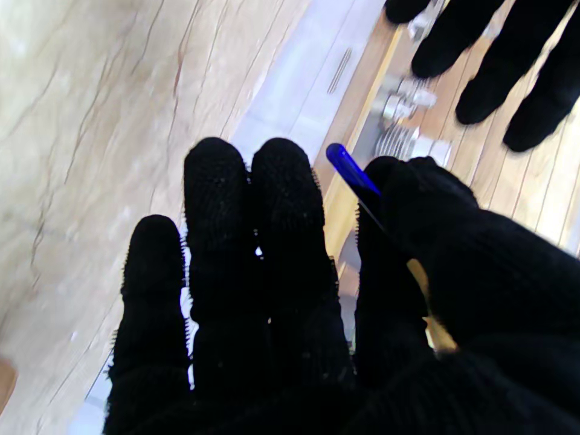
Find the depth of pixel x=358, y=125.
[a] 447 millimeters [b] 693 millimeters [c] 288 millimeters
a
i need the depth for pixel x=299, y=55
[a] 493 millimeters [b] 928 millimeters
a
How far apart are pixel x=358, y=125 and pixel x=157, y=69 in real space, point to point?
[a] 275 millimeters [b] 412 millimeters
a
